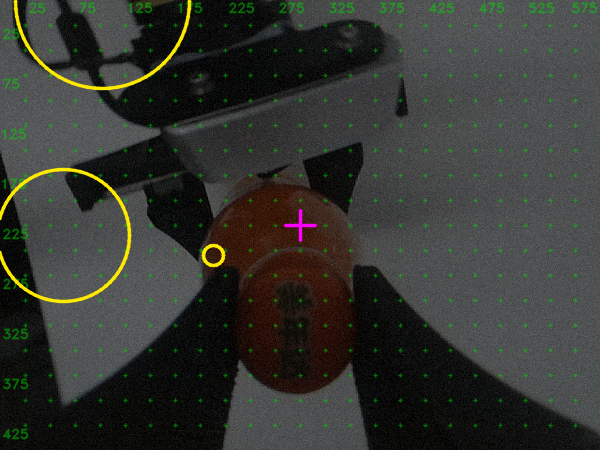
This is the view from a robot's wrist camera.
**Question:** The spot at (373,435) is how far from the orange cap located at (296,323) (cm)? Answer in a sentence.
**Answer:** In the real scene, the orange cap located at (296,323) and the spot at (373,435) are separated by 2.7 cm, point to point.

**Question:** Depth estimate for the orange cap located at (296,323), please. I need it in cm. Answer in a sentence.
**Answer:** The range from the camera to the orange cap located at (296,323) is 9.9 cm.

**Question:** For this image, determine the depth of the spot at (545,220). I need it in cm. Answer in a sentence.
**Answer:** Looking through the camera, the spot at (545,220) is about 36.5 cm away.

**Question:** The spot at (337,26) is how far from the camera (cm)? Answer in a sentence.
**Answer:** The z-distance from the camera to the spot at (337,26) is 13.8 cm.

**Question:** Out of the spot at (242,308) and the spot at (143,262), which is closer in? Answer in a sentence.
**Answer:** Of the spot at (242,308) and the spot at (143,262), the lower depth value goes to the spot at (242,308).

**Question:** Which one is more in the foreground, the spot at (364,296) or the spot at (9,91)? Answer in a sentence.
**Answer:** The nearer to the camera, of the spot at (364,296) and the spot at (9,91), is the spot at (364,296).

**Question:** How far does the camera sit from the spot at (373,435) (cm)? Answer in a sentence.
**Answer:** The photo places the spot at (373,435) at a depth of 9.6 cm.

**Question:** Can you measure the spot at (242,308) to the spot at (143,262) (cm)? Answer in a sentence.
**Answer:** The estimated distance from the spot at (143,262) to the spot at (242,308) is 24.7 cm.

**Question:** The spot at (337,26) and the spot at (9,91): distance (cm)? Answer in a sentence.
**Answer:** Measured point to point, the spot at (337,26) and the spot at (9,91) are 27.4 cm apart.

